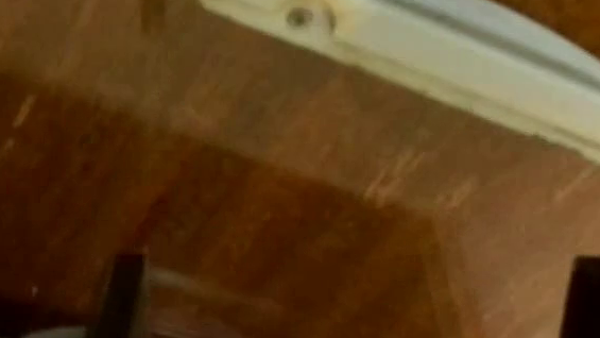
* **measured depth of the surface at 549,102:** 21cm
* **depth of the surface at 53,161:** 24cm
* **sensor-to-surface at 408,150 distance:** 26cm
* **Euclidean distance the surface at 184,255 to the surface at 549,102:** 13cm
* **more remote of the surface at 184,255 and the surface at 516,26:** the surface at 184,255
* **spatial distance the surface at 53,161 to the surface at 408,150:** 11cm
* **depth at the surface at 196,294:** 28cm
